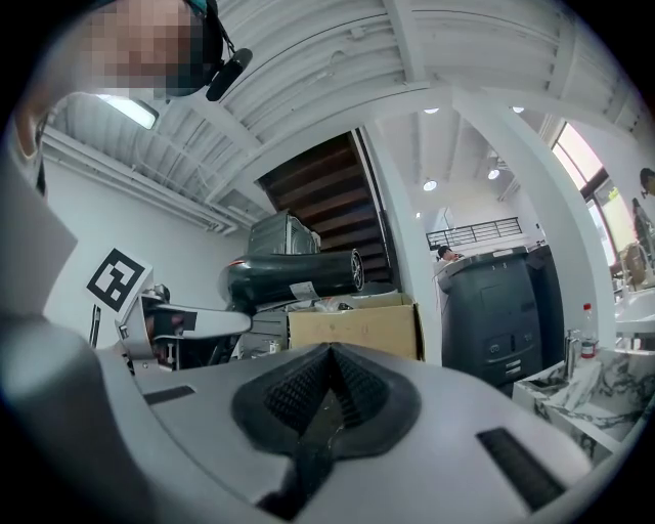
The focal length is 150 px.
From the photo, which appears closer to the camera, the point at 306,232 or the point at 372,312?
the point at 372,312

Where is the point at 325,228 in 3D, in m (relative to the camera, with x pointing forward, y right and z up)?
(2.124, -0.039, 0.495)

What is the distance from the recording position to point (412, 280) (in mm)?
686

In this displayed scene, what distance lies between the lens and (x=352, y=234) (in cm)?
218.0

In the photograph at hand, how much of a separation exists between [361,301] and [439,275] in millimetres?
538

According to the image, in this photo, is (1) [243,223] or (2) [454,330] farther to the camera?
(1) [243,223]

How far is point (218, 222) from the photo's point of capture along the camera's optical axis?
2.15m

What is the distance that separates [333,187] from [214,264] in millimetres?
2297

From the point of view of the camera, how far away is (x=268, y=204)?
208.7 centimetres

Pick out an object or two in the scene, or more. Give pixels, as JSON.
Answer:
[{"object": "hair dryer", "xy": [298, 275]}]

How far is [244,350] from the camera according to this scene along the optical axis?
3.709 feet

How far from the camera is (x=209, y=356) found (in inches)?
5.18

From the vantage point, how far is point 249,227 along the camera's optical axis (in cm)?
266.8

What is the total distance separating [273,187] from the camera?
1843mm

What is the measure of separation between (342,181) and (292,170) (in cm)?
62.7

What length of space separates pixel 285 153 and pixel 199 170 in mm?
1269

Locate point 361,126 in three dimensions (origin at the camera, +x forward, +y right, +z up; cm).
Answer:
(114.9, 30.9, 129.3)

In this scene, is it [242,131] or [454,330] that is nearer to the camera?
[454,330]
